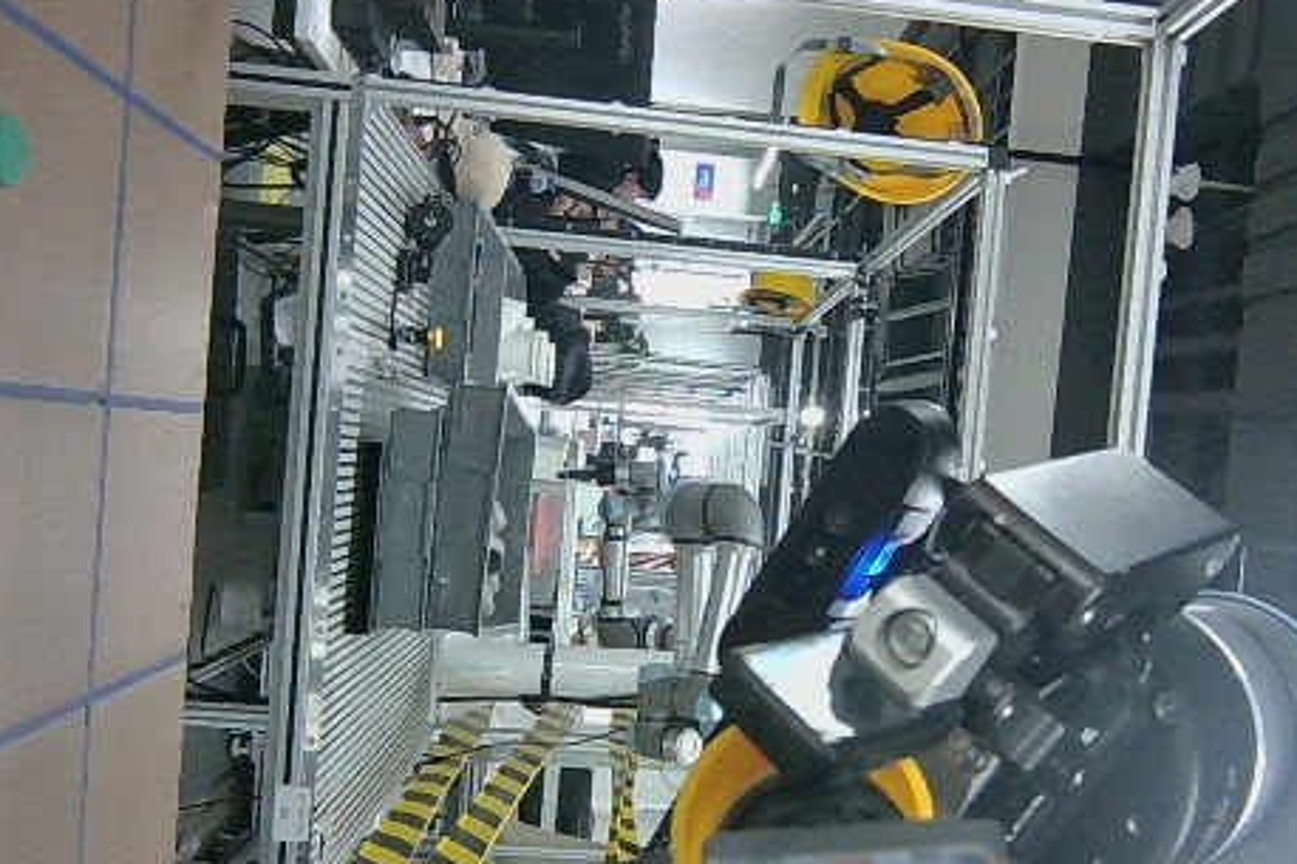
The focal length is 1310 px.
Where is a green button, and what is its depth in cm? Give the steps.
Position in the image: (4, 140)
Edge pixels: (4, 114), (4, 185)
Size in the image = 185 − 114 = 71 px
Actual size ≈ 3.7 cm
Depth = focal length × actual size ÷ size in the image = 1310 × 3.7 ÷ 71 = 68.3 cm
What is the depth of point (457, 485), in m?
2.093
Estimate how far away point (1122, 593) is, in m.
0.210
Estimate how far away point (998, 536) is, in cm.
20.4
